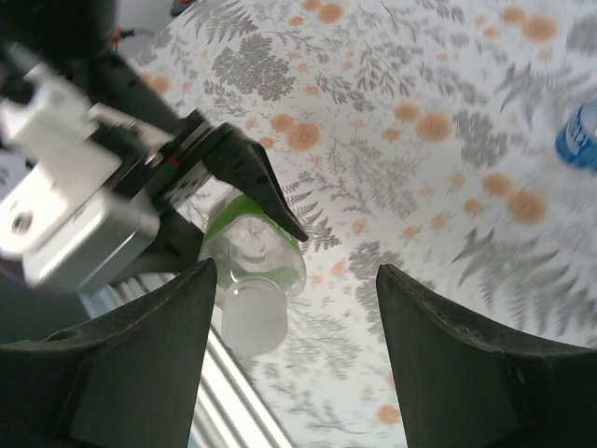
Turning the photo upside down by flipping it top to bottom, on which side would the blue-labelled bottle at (576, 139) appear, left or right?
(a) left
(b) right
=> (b)
After rotating the image a quarter turn to the right, would the blue-labelled bottle at (576, 139) sit below or above the white cap at (254, 307)?
(a) above
(b) below
=> (b)
Would an on-camera flash light the white cap at (254, 307) more strongly than the blue-labelled bottle at (576, 139)?
(a) yes
(b) no
=> (a)
If the camera fired its flash, would the blue-labelled bottle at (576, 139) catch less of that light than the white cap at (254, 307)?
(a) yes
(b) no
=> (a)
